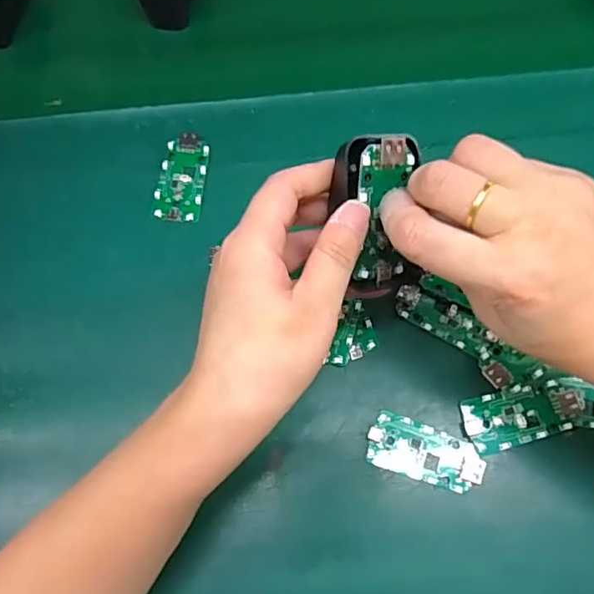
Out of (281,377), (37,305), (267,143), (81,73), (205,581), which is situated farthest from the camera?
(81,73)

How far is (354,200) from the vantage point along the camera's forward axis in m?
0.228

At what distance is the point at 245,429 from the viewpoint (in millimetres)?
194

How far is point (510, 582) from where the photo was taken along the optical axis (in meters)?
0.274

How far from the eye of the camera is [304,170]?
0.780 ft

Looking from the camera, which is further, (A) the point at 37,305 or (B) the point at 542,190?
(A) the point at 37,305

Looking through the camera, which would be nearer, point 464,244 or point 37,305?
point 464,244

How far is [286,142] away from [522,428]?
0.774ft

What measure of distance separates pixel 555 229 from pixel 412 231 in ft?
0.162

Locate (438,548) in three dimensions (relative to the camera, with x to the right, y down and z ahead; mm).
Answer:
(77, 138, 284)

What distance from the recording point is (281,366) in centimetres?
19.4

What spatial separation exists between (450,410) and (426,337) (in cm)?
4.6

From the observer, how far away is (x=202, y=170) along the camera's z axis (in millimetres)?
358

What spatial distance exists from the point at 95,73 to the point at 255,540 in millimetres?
391

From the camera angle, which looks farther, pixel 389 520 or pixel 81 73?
pixel 81 73

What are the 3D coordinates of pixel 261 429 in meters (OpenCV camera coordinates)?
(-0.013, 0.050, 0.195)

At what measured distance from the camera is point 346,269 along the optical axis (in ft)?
0.710

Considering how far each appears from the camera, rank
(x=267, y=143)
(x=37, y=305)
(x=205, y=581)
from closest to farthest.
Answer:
(x=205, y=581) < (x=37, y=305) < (x=267, y=143)

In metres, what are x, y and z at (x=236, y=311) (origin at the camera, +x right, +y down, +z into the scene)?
(-0.023, 0.006, 0.199)

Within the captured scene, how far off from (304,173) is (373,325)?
120 mm

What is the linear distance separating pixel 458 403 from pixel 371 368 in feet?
0.177

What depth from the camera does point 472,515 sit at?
0.286m

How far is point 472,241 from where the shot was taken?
19.5 cm
